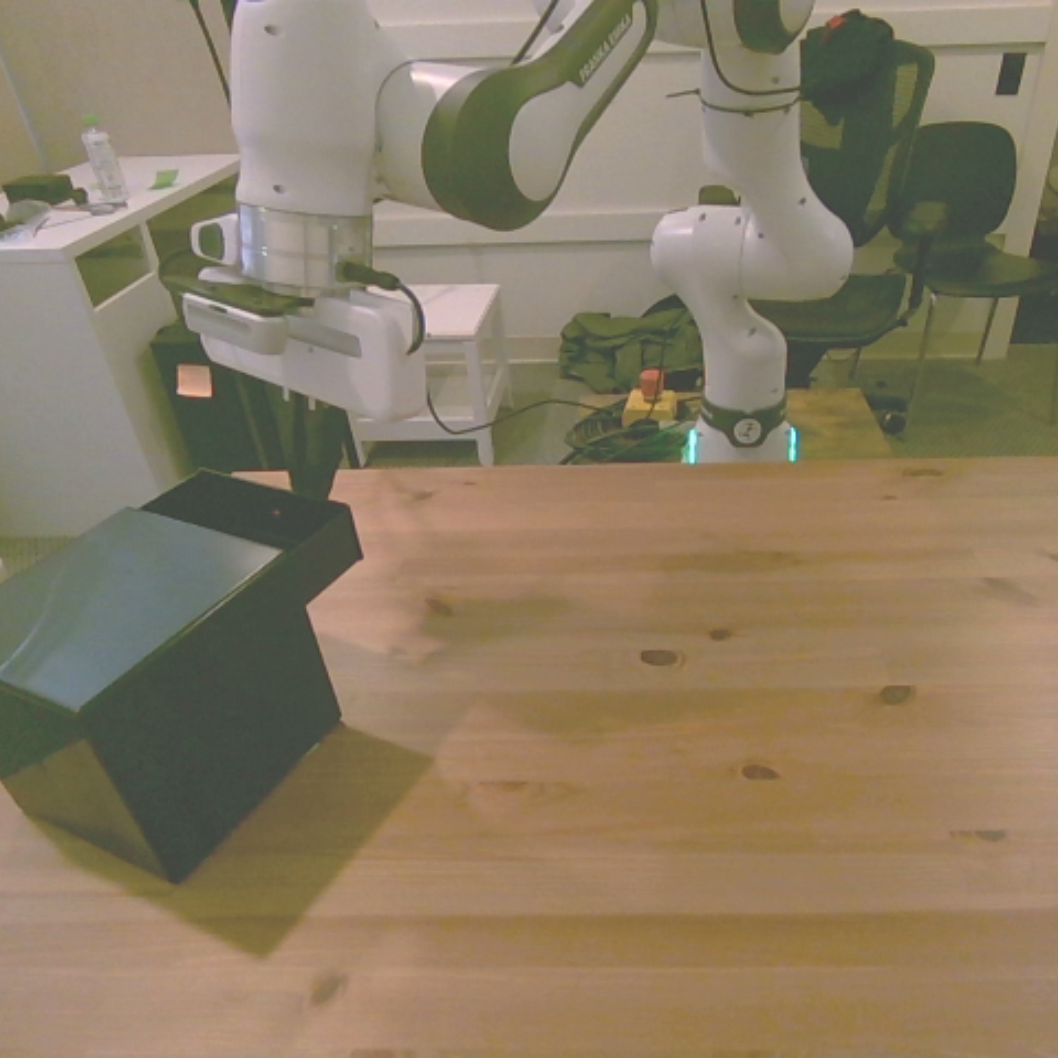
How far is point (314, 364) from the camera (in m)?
0.588
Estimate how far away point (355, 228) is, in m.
0.561
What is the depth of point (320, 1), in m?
0.501
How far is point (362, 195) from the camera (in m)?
0.562
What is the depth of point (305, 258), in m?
0.549
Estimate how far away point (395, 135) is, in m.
0.565
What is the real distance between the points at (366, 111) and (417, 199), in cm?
6.7
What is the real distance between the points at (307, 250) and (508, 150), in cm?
14.1
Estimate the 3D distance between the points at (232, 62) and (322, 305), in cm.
14.6
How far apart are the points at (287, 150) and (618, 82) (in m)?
0.244
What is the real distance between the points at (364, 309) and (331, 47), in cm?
15.0
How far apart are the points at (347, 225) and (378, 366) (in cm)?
9.2
